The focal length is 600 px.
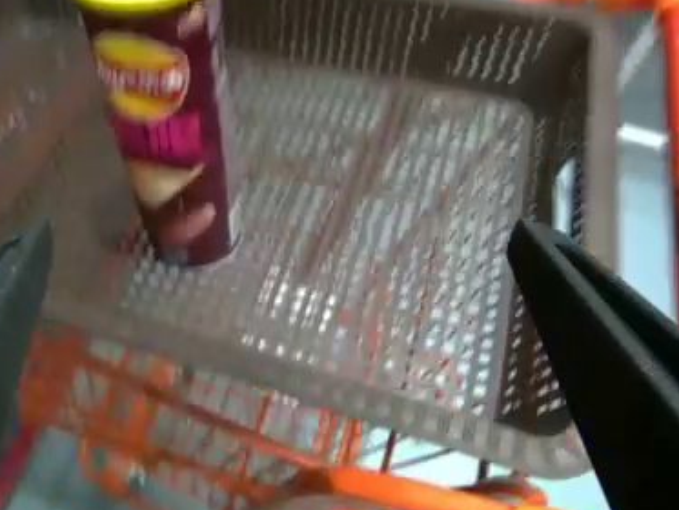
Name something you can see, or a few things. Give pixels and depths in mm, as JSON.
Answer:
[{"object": "brown perforated basket", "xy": [428, 197], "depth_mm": 459}]

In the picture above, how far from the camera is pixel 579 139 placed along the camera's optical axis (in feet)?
1.312

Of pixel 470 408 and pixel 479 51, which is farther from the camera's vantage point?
pixel 479 51

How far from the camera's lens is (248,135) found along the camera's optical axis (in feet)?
1.587

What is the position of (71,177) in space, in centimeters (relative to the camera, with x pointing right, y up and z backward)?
(-21.3, 6.2, -45.1)

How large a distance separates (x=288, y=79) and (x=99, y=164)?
179mm

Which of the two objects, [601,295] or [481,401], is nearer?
[601,295]

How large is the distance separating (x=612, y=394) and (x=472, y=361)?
0.288 meters

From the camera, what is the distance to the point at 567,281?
0.365 ft

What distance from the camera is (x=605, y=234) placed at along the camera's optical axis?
334mm

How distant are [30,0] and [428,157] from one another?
40.4 centimetres

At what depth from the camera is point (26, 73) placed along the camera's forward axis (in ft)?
1.683

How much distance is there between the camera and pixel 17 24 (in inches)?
21.16

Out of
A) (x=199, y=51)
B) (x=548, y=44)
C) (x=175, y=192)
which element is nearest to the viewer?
(x=199, y=51)

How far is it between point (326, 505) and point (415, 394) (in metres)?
0.086

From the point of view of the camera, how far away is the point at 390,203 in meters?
0.454

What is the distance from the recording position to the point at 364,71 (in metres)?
0.520

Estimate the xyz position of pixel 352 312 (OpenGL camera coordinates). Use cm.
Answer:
(0.6, -3.7, -40.0)
